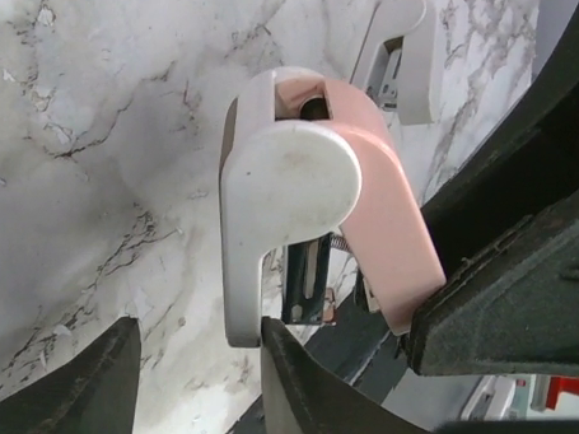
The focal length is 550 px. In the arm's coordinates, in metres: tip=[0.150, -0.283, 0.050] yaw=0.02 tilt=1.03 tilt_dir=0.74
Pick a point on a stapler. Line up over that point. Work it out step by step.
Stapler: pixel (316, 190)
Where the gripper would land: (99, 298)
Gap right in the image ~ -0.015 m (measured in the arm's xy plane; from this camera angle, the point appears right of the landing spot)
Gap up in the image ~ 0.043 m
Image right, in the arm's axes = (cos(yaw), sin(yaw)) = (cos(0.02), sin(0.02)) = (1.000, 0.020)
Image up, in the arm's axes = (-sin(yaw), cos(yaw)) = (-0.020, 1.000)
Move = gap right * image right + gap up * image up = -0.015 * (1.000, 0.020) + 0.043 * (-0.020, 1.000) = (-0.016, 0.043) m
Goal = tip + move = (0.150, -0.283) + (-0.016, 0.043) = (0.134, -0.240) m
Length of the move = sqrt((-0.016)**2 + 0.043**2) = 0.046 m
Lined up before the move (within 0.02 m)? 0.046 >= 0.02, so no
